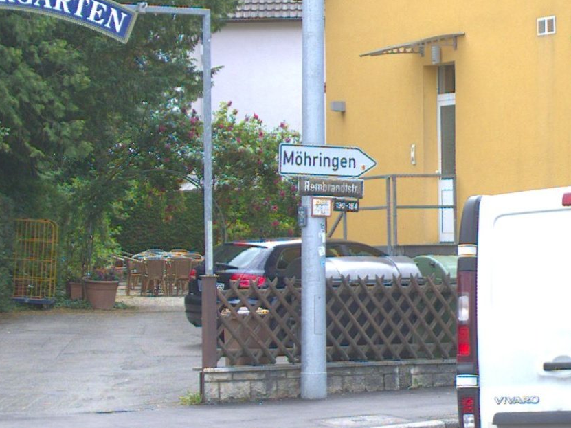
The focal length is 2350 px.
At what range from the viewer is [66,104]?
3970 centimetres

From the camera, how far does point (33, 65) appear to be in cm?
3780

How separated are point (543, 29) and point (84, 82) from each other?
1120 cm

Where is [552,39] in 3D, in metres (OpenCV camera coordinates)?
(3.64, -2.37, 32.17)

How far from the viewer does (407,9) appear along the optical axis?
35978 millimetres

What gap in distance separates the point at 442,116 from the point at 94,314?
716cm

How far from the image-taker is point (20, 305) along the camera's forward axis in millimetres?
38634

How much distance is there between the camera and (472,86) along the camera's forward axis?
37.3 m

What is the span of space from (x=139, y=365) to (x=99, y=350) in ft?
6.43

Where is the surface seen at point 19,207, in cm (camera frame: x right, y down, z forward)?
(-426, -11, 3788)

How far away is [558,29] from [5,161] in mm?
11456

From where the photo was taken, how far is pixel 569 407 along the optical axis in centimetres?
1200

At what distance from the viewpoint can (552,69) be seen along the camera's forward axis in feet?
106

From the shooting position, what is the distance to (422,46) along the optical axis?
35404 mm

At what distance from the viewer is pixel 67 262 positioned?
134 ft

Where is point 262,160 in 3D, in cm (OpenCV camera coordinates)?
(-41, -96, 4238)
